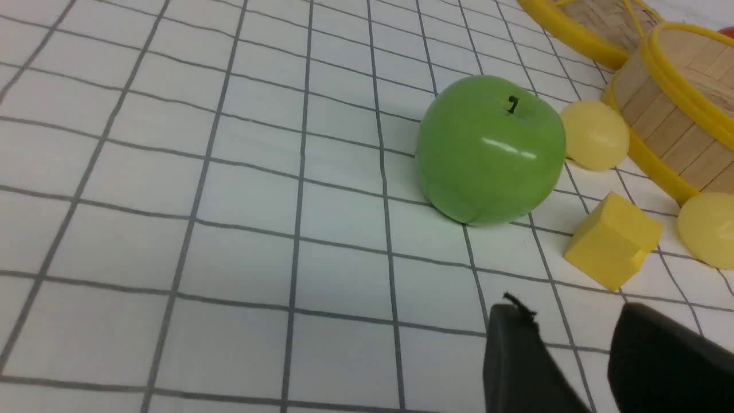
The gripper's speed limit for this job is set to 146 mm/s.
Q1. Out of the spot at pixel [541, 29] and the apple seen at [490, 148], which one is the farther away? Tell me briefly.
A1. Farther: the spot at pixel [541, 29]

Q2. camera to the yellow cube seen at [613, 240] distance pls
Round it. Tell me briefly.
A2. Approximately 11 inches.

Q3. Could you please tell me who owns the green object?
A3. Sorry, the photo can't show that.

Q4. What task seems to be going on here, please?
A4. Possibly picking up or sorting objects on a table.

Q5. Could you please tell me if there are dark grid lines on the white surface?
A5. Yes, there are.

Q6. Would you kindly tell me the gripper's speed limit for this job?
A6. 146 mm/s.

